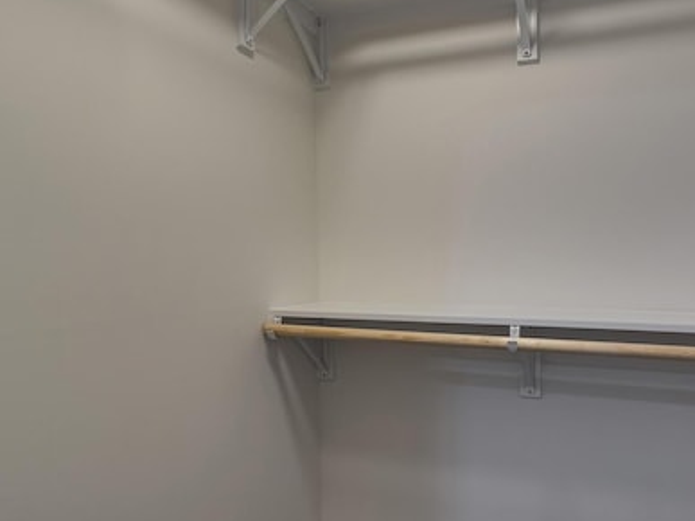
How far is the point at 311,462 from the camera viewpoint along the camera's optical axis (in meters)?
1.83

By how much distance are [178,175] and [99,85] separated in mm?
261

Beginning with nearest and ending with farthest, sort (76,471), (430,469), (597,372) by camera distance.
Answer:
(76,471), (597,372), (430,469)

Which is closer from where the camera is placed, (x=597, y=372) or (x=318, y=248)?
(x=597, y=372)

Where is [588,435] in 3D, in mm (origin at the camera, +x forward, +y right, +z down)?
(1426, 761, 550)

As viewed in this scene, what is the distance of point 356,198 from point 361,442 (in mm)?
903

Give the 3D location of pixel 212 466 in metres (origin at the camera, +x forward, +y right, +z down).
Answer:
(1.42, -0.36, 0.57)

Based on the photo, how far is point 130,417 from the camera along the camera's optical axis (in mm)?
1205

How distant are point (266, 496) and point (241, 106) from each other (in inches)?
48.3

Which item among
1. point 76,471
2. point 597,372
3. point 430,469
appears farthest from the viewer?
point 430,469

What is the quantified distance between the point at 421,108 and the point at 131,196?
37.9 inches

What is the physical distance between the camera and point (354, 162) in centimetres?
178

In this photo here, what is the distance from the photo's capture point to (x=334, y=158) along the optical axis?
1818mm

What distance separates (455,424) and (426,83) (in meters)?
1.19

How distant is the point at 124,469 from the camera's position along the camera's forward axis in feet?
3.93

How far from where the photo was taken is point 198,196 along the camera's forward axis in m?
1.36

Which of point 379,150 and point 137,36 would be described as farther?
point 379,150

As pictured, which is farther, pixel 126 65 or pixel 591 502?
pixel 591 502

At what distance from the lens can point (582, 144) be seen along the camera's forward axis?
140 centimetres

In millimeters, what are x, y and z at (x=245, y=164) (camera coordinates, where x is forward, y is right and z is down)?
(1523, -298, -294)

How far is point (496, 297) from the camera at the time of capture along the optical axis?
155cm

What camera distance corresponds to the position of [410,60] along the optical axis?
1.68m

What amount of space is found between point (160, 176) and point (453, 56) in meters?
1.01
